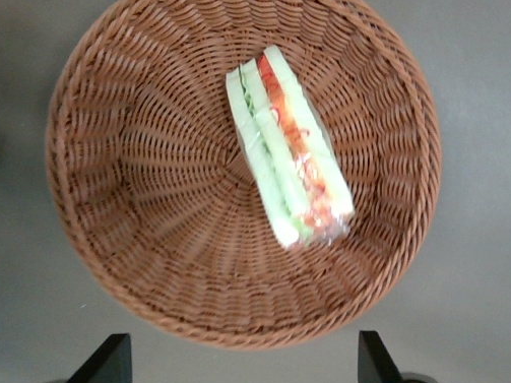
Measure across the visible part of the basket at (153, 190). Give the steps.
Actual size ≈ 28.8 cm
Edges: (86, 264), (402, 43)
Apparent size = √((402 - 86)² + (264 - 43)²) = 386 px
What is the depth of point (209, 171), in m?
0.33
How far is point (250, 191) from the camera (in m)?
0.33
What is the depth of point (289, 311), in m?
0.33
